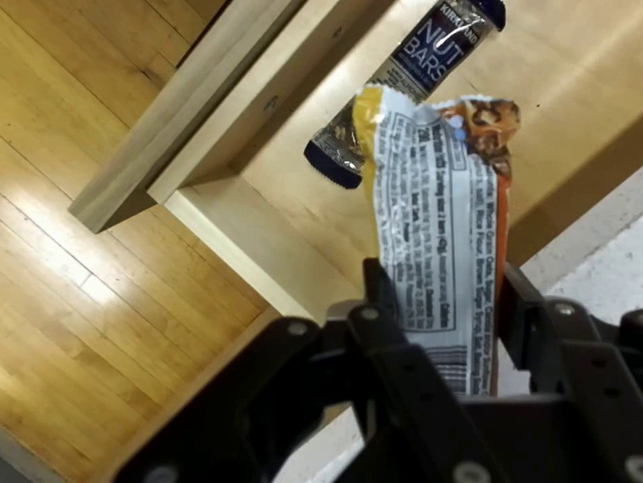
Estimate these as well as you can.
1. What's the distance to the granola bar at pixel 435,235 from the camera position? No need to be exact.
It's roughly 0.14 m from the lens.
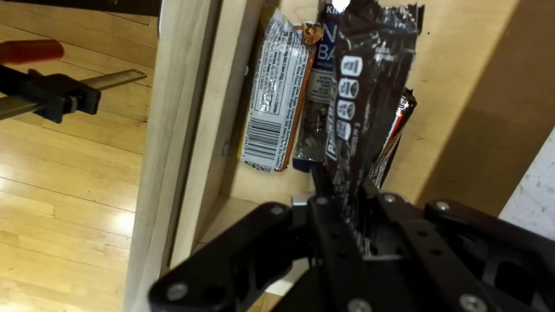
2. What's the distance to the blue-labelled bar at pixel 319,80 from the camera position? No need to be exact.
It's roughly 0.24 m from the lens.
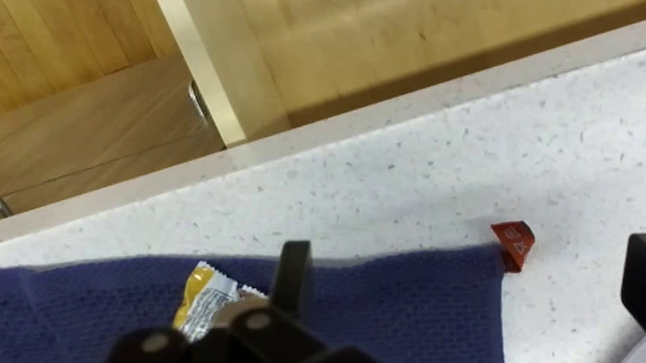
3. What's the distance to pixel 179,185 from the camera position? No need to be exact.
It's roughly 0.27 m from the lens.
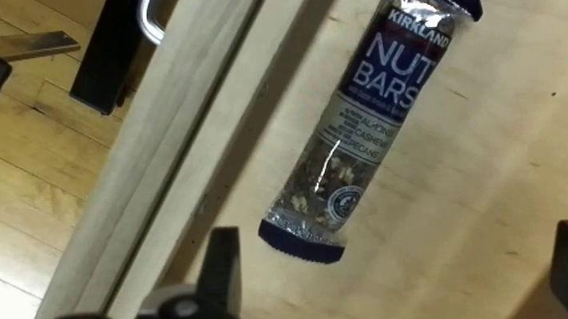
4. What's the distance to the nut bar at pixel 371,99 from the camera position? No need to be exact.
It's roughly 0.27 m from the lens.
